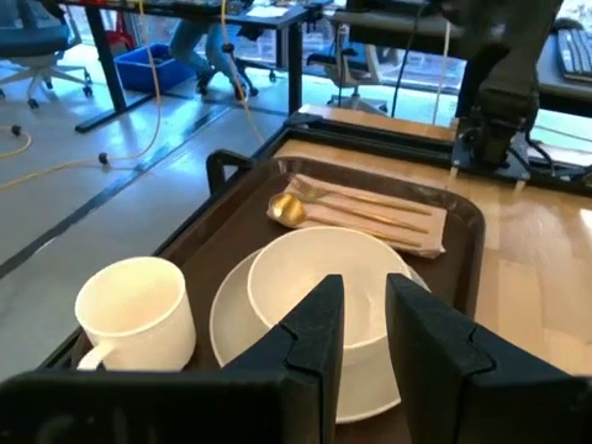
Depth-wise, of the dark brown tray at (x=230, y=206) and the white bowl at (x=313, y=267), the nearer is the white bowl.
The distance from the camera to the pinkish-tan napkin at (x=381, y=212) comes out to 57.0cm.
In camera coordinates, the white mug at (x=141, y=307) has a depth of 35.5cm.
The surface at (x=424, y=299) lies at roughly 8.6cm from the camera.
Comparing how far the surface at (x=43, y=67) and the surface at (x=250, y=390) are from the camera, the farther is the surface at (x=43, y=67).
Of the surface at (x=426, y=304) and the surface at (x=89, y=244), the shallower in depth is the surface at (x=426, y=304).
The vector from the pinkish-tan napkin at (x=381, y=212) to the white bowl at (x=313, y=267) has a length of 19.2cm.
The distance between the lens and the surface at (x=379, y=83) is 229.5cm.
